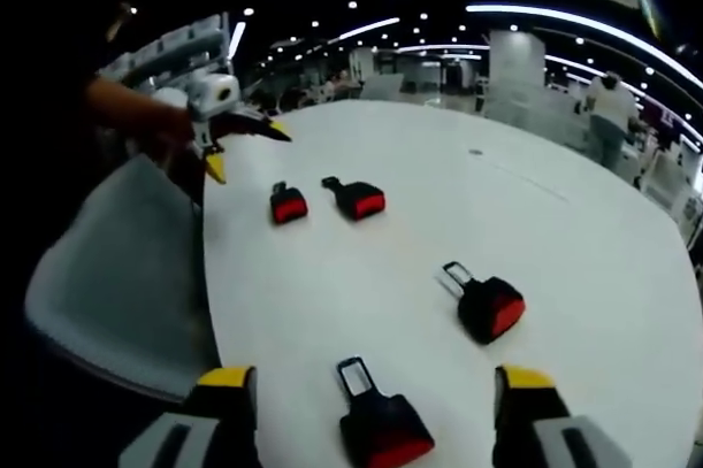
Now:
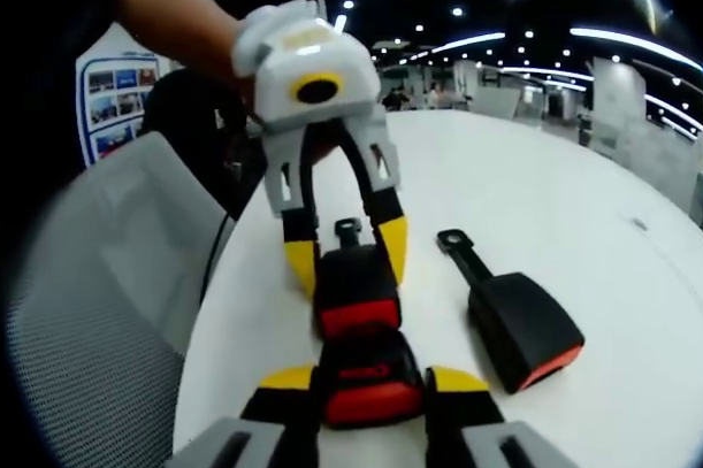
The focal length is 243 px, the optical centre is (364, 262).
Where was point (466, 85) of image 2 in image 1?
[361, 71]
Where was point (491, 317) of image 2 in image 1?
[342, 195]
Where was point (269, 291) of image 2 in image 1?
[243, 221]
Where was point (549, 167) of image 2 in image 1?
[409, 132]
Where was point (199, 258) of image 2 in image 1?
[188, 226]
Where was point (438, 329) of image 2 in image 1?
[325, 210]
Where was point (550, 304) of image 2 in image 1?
[369, 186]
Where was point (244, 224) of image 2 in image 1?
[210, 204]
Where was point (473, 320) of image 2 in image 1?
[340, 204]
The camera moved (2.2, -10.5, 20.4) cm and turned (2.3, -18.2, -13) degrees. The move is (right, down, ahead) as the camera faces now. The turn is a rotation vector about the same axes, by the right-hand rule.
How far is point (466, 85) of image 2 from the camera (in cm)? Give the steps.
Match in image 1: (361, 71)
Lens distortion: too large to triangulate
Depth ~ 418.1 cm
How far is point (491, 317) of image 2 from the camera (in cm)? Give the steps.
Match in image 1: (342, 195)
Lens distortion: too large to triangulate
Depth ~ 12.1 cm
